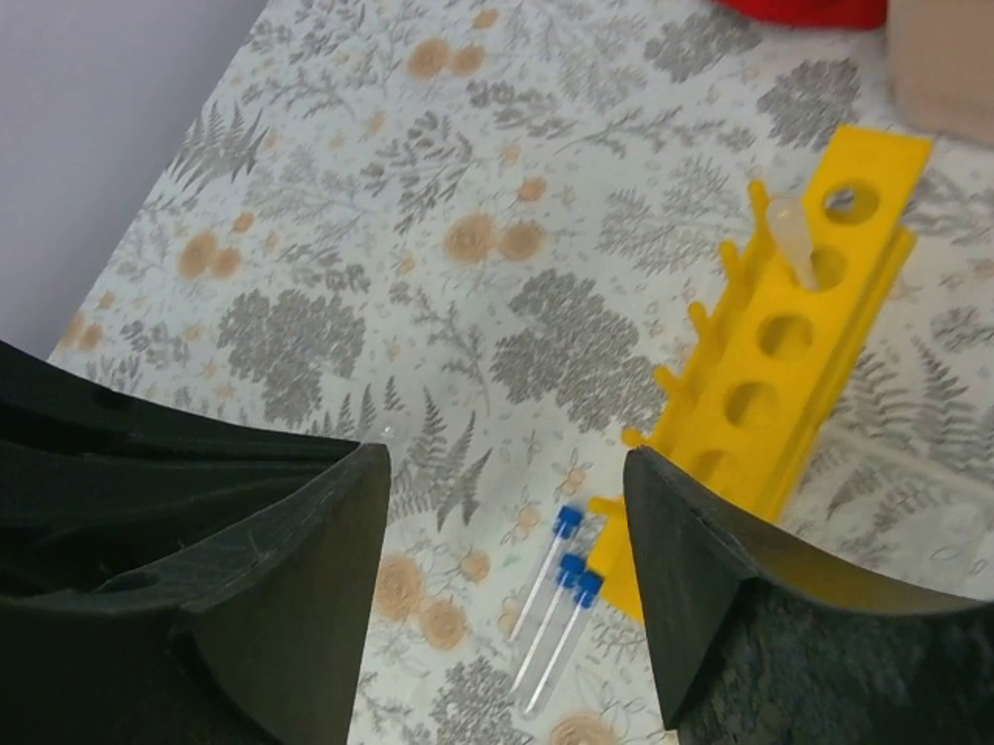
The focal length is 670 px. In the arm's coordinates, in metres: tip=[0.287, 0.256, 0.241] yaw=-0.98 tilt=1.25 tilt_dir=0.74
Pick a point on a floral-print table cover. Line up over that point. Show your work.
Floral-print table cover: at (413, 263)
Going straight down, the gripper lands at: (703, 552)
Gap right in the image ~ -0.184 m
Gap up in the image ~ 0.212 m
Image right, in the arm's axes = (cos(yaw), sin(yaw)) = (cos(-0.98), sin(-0.98)) = (0.557, -0.830)
Image up, in the arm's axes = (-sin(yaw), cos(yaw)) = (0.830, 0.557)
Move = gap right * image right + gap up * image up = -0.184 * (0.557, -0.830) + 0.212 * (0.830, 0.557) = (0.073, 0.271) m
Target = tip + move = (0.287, 0.256) + (0.073, 0.271) = (0.360, 0.527) m
Distance to move = sqrt(0.073**2 + 0.271**2) = 0.281 m
Lined up before the move (within 0.02 m)? 0.281 >= 0.02, so no
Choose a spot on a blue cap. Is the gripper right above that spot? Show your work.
Blue cap: at (569, 516)
Going straight down, the gripper lands at: (703, 552)
Gap right in the image ~ -0.071 m
Gap up in the image ~ 0.023 m
Image right, in the arm's axes = (cos(yaw), sin(yaw)) = (cos(-0.98), sin(-0.98)) = (0.557, -0.830)
Image up, in the arm's axes = (-sin(yaw), cos(yaw)) = (0.830, 0.557)
Move = gap right * image right + gap up * image up = -0.071 * (0.557, -0.830) + 0.023 * (0.830, 0.557) = (-0.020, 0.072) m
Target = tip + move = (0.287, 0.256) + (-0.020, 0.072) = (0.267, 0.328) m
Distance to move = sqrt((-0.020)**2 + 0.072**2) = 0.075 m
Lined up (within 0.02 m)? 0.075 >= 0.02, so no
